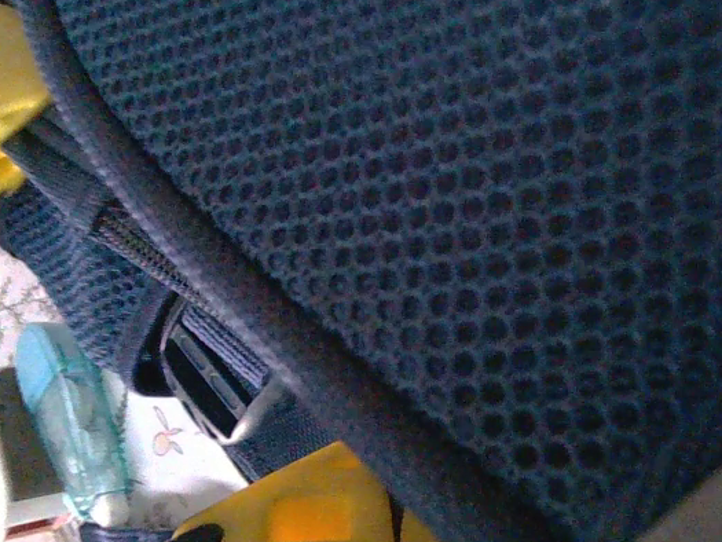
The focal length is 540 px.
Prompt: What's the z-distance of the spot at <95, 473> from the camera? (Unit: cm) Leave out the unit.
Response: 19.6

Prompt: Find the distance between the spot at <94, 293> and the camera. (Unit: cm) Leave out the unit.
Response: 13.1

Prompt: depth check: the black strap buckle seen at <215, 373> vs the spot at <63, 372>, which is farther
Response: spot at <63, 372>

Prompt: Along the optical axis, what's the offset from the spot at <6, 121> to the spot at <125, 483>? (Unit: cm) Leave out the unit.
Response: 9.1

Prompt: What's the z-distance of the spot at <29, 152> from the camera? (Unit: cm) Leave out the unit.
Response: 11.5

Prompt: From this vantage point, how far off is the spot at <187, 424>? (Unit: cm) Leave out the unit.
Response: 18.6

Prompt: Roughly how far is the spot at <125, 483> from the black strap buckle seen at <215, 373> in the actual scene? (Unit: cm) Leave out the unit.
Response: 10.6

